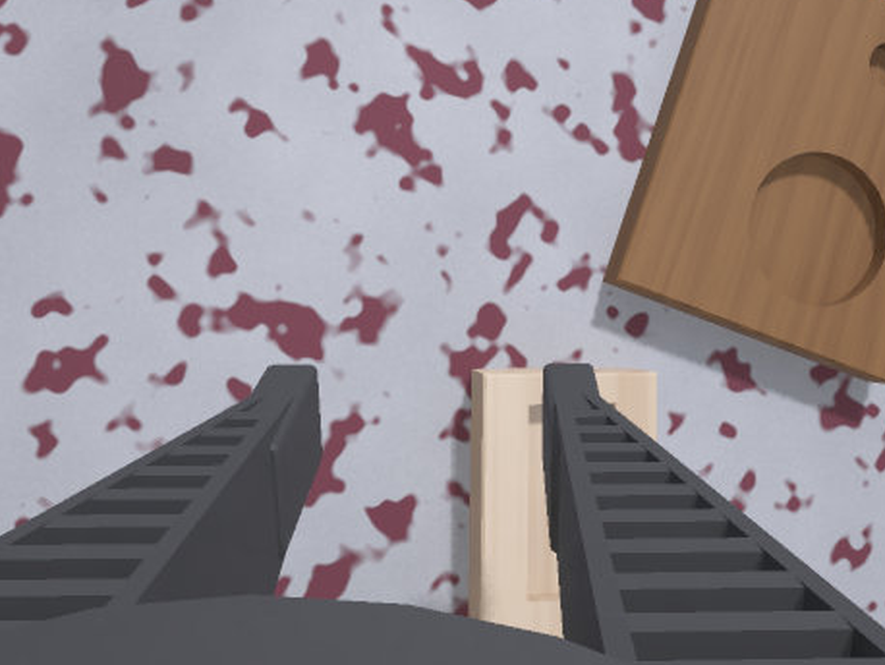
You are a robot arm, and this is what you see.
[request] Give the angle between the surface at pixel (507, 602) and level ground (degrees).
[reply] 0
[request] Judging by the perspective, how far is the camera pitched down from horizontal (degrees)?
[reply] 82
